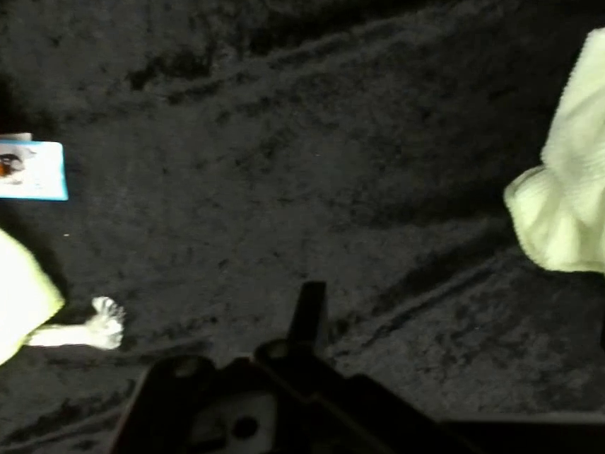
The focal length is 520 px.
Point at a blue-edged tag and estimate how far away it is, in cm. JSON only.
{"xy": [28, 170], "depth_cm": 29.0}
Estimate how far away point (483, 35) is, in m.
0.244
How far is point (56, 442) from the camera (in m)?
0.354
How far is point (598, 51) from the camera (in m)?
0.224
